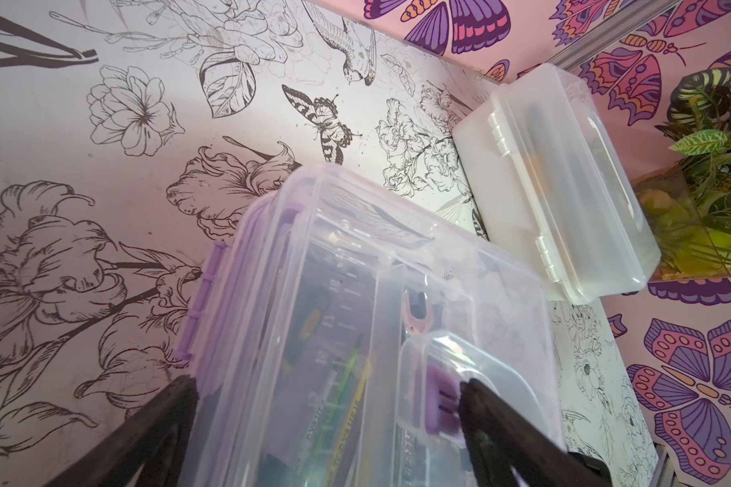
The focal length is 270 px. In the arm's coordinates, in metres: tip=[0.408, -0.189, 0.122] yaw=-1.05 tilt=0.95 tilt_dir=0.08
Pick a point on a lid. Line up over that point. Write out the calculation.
Lid: pixel (596, 244)
Spot straight below the gripper: (245, 371)
Gap right in the picture ~ 0.337 m
Gap up in the picture ~ 0.112 m
Picture right, in the arm's axes = (cos(yaw), sin(yaw)) = (cos(-1.05), sin(-1.05)) = (0.498, -0.867)
Picture up, in the arm's axes = (-sin(yaw), cos(yaw)) = (0.867, 0.498)
Move = gap right * picture right + gap up * picture up = 0.337 * (0.498, -0.867) + 0.112 * (0.867, 0.498) = (0.265, -0.236) m
New position = tip + move = (0.408, -0.189) + (0.265, -0.236) = (0.673, -0.425) m
Distance to move = sqrt(0.265**2 + (-0.236)**2) = 0.355 m
Lined up before moving (within 0.02 m)? 0.355 >= 0.02, so no
